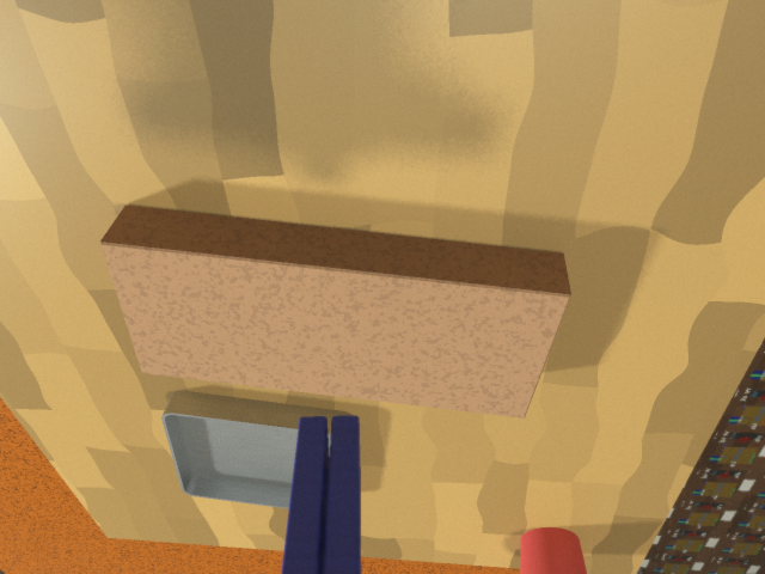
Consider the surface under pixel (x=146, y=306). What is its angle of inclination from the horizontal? 0 degrees
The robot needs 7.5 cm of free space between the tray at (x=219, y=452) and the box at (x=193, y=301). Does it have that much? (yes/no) No
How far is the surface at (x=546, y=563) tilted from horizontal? 86 degrees
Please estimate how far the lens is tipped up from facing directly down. 43 degrees
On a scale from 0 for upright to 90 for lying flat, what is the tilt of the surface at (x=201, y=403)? 0 degrees
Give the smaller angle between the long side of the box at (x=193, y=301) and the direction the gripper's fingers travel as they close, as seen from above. 3 degrees
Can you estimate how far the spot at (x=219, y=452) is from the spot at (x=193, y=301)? 15.7 cm
